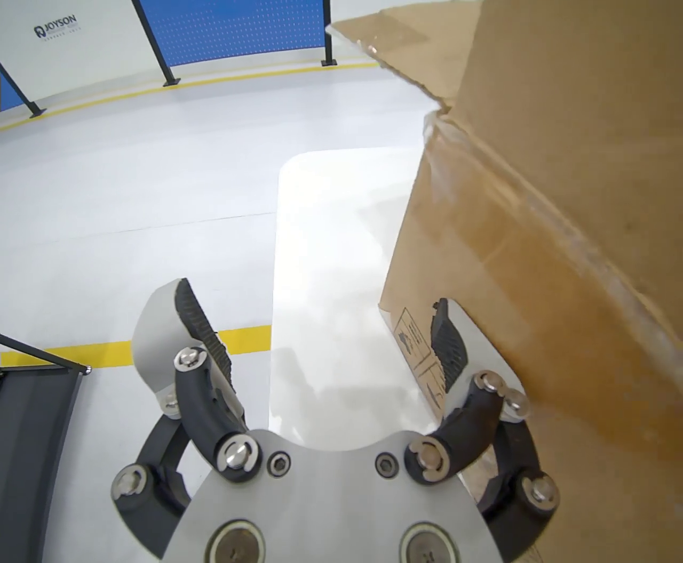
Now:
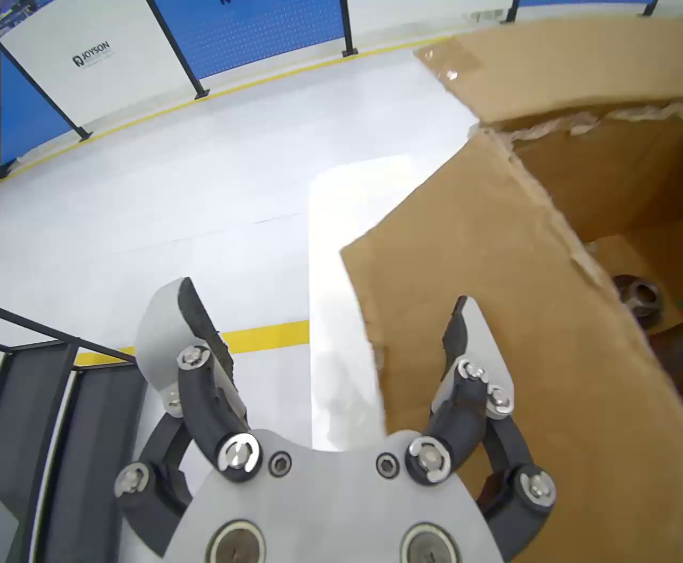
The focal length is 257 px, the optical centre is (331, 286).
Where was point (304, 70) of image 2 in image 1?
[282, 72]
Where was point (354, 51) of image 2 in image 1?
[333, 62]
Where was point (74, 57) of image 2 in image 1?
[36, 28]
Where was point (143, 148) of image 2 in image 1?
[100, 130]
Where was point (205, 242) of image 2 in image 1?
[161, 235]
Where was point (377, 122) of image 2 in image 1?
[352, 132]
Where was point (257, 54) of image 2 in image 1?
[235, 50]
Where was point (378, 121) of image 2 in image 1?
[353, 130]
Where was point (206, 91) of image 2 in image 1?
[176, 80]
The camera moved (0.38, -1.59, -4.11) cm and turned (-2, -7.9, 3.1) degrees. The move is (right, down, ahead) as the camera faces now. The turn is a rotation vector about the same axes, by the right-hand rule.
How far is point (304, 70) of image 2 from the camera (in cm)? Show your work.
Same point in image 1: (282, 72)
Lens distortion: too large to triangulate
Depth by eye ~ 216.8 cm
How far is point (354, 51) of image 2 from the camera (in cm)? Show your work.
Same point in image 1: (333, 62)
Lens distortion: too large to triangulate
Depth by eye ~ 212.1 cm
